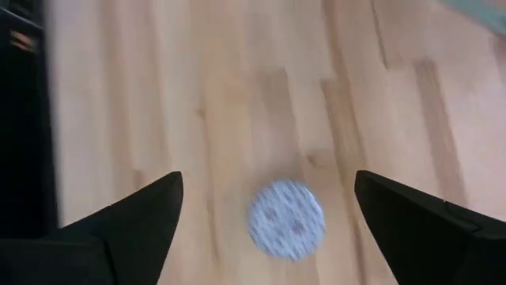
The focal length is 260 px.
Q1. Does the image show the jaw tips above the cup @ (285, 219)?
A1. yes

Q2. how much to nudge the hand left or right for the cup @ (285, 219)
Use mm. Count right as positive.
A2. 16

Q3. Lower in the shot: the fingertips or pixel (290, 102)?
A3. the fingertips

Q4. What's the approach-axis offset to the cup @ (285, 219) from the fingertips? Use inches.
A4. 3.1

